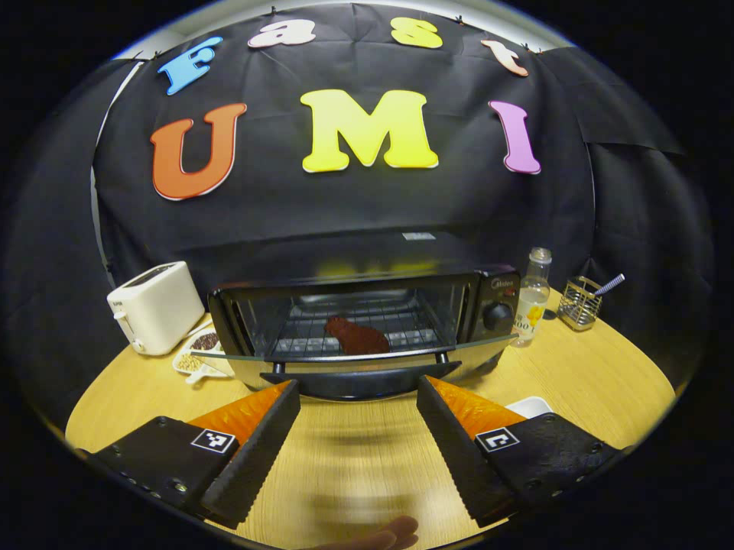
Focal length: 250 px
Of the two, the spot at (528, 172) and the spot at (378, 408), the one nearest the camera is the spot at (378, 408).
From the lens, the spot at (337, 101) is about 45.5 centimetres away.
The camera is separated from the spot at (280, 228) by 52.6 centimetres.
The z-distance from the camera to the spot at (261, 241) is 52.6 centimetres.
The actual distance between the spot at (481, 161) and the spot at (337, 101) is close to 40.1 centimetres.
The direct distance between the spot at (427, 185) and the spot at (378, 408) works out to 53.2 centimetres.
